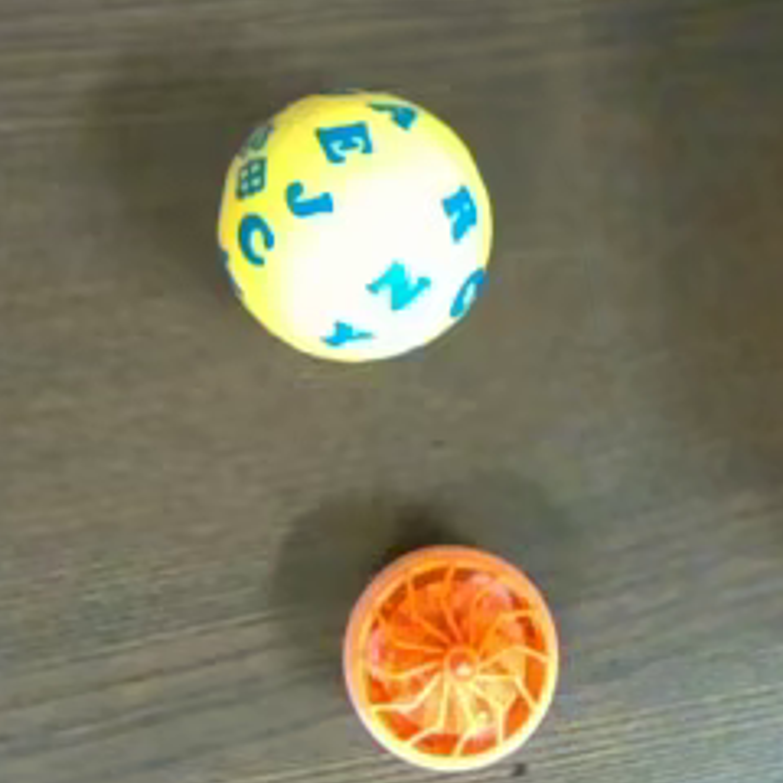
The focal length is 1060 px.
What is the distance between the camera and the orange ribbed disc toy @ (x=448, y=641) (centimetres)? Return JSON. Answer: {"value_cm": 25.1}
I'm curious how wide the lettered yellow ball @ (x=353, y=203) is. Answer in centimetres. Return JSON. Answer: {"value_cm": 6.3}
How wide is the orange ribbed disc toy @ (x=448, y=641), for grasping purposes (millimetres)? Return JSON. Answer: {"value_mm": 51}
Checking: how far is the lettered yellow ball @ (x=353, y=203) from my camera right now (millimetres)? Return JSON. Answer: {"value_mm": 232}
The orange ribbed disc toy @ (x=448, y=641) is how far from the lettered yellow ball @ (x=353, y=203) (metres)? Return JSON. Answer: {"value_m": 0.106}
